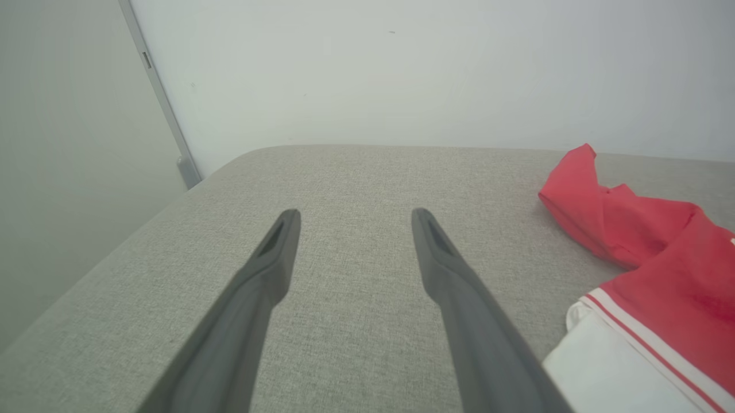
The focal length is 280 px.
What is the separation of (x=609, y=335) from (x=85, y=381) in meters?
0.356

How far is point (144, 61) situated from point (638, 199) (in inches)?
36.79

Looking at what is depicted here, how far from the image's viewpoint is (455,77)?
0.575m

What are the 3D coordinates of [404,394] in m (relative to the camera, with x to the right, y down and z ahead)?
(0.023, 0.118, 0.165)

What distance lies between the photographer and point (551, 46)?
1.665 ft

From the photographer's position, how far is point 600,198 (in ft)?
0.740

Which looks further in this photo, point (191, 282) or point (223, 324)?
point (191, 282)

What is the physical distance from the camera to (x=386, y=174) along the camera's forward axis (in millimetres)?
384

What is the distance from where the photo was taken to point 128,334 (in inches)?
8.27

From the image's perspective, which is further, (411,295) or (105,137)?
(105,137)

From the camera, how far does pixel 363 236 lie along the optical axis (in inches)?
10.82

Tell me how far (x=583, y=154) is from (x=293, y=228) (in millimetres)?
302

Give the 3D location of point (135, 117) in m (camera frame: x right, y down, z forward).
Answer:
(-0.550, -0.190, 0.649)

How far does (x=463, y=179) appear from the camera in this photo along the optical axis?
0.356 meters

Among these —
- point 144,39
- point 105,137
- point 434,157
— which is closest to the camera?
point 434,157

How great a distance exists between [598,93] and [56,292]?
111.3 centimetres

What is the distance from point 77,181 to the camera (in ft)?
1.771
